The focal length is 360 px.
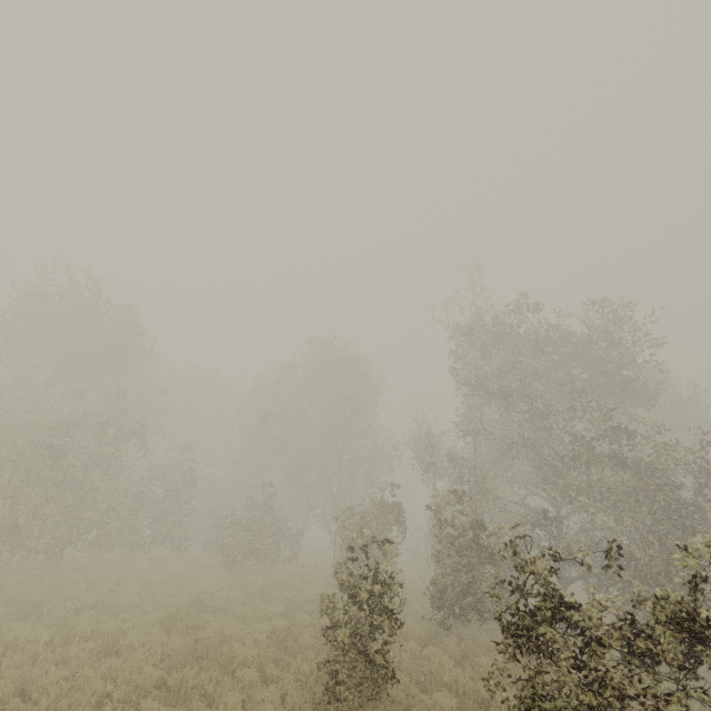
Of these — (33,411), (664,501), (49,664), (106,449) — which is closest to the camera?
(49,664)

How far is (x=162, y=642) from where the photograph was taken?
8.93 metres

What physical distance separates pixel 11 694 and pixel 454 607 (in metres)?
10.5

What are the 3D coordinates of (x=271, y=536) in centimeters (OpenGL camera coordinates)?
(-491, -1056, -2080)

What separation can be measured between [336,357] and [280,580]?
50.8ft

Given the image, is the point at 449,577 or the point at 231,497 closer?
the point at 449,577

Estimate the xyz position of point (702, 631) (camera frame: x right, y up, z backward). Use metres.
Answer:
(3.89, -3.09, -3.98)

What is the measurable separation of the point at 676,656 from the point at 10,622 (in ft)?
43.6

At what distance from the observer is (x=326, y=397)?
2819cm

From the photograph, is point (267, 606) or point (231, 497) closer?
point (267, 606)

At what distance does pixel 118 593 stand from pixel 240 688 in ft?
26.2

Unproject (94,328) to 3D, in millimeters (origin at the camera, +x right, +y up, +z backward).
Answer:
(-15721, 1643, -21453)

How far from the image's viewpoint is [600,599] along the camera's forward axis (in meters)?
4.79

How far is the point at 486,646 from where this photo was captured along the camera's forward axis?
10.7 metres

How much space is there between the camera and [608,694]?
14.7 feet

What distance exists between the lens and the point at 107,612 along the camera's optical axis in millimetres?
10719

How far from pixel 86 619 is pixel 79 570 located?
7130 mm

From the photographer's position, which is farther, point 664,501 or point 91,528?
point 91,528

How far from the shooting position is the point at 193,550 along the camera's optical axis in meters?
22.5

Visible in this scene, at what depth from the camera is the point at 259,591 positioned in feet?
47.8

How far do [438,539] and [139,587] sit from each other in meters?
10.8

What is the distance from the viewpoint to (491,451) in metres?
16.9

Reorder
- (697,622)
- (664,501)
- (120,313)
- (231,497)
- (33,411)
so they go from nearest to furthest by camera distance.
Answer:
(697,622), (664,501), (33,411), (120,313), (231,497)
